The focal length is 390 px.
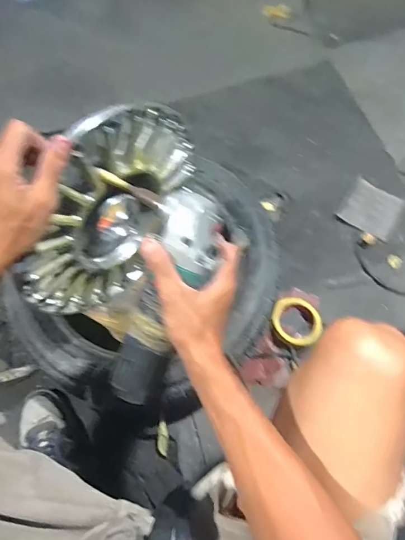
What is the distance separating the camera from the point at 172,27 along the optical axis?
1.47 m

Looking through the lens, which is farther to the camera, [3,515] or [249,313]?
[249,313]

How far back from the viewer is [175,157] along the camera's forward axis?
0.55 m

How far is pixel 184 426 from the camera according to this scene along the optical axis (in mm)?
724

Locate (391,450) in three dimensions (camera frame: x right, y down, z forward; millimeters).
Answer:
(174, 166, 359)

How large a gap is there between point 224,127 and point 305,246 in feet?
1.16

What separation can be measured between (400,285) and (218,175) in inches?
17.50

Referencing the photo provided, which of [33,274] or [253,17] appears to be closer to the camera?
[33,274]

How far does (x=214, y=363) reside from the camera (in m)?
0.37

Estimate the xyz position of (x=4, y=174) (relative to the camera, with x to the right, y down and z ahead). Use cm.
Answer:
(-17.9, -8.7, 35.3)

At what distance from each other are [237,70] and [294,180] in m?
0.88

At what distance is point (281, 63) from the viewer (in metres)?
1.52

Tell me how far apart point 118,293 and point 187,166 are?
23.1cm

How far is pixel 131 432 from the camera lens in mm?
688

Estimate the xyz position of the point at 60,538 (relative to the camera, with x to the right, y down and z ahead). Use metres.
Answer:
(-0.150, 0.284, 0.413)

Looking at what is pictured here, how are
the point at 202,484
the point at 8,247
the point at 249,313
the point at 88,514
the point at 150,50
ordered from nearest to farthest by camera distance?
1. the point at 8,247
2. the point at 88,514
3. the point at 202,484
4. the point at 249,313
5. the point at 150,50

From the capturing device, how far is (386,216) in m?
0.87

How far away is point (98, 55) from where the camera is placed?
4.343ft

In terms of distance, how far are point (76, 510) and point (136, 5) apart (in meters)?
1.51

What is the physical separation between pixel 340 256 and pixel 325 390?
544 millimetres

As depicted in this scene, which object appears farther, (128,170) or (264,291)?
(264,291)

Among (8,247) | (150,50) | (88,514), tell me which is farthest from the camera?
(150,50)

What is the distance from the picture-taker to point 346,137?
94.8cm
